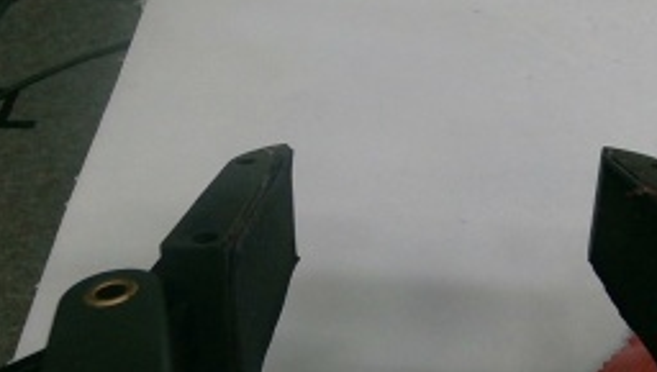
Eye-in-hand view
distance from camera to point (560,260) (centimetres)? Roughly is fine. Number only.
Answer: 14
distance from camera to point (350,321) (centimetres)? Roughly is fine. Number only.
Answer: 13
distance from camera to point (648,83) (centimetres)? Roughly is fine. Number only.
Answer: 18
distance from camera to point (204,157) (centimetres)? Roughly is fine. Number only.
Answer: 15
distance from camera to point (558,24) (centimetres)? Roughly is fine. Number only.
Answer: 20
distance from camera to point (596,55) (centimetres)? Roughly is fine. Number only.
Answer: 19
